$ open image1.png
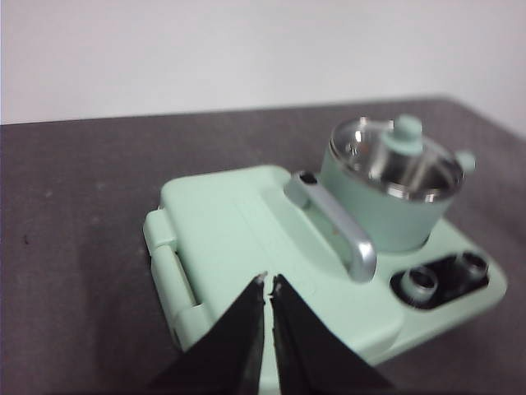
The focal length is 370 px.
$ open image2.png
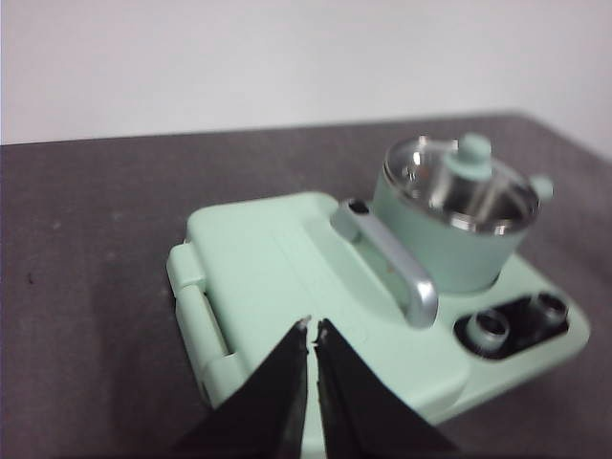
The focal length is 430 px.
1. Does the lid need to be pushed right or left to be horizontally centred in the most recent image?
left
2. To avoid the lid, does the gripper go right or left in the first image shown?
left
